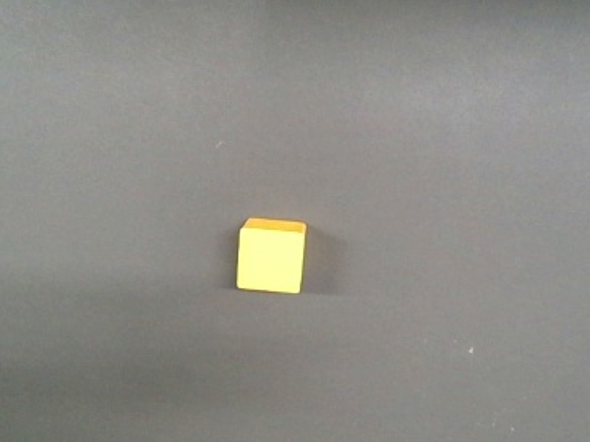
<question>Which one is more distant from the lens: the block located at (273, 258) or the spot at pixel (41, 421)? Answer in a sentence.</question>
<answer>The spot at pixel (41, 421) is more distant.</answer>
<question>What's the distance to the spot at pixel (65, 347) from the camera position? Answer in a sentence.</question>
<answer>The spot at pixel (65, 347) sits about 569 mm away.</answer>
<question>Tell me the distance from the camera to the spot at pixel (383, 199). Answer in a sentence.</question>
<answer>It's about 539 mm away.</answer>
